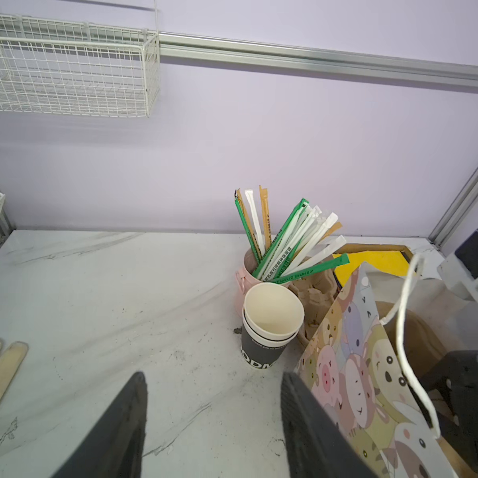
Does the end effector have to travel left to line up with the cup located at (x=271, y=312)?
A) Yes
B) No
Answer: B) No
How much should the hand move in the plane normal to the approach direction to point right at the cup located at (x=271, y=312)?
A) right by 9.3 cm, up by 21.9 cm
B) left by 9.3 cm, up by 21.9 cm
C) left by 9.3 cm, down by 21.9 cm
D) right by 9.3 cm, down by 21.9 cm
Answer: D) right by 9.3 cm, down by 21.9 cm
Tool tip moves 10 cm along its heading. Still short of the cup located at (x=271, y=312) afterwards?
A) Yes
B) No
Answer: A) Yes
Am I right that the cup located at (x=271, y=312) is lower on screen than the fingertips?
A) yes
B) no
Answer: B) no
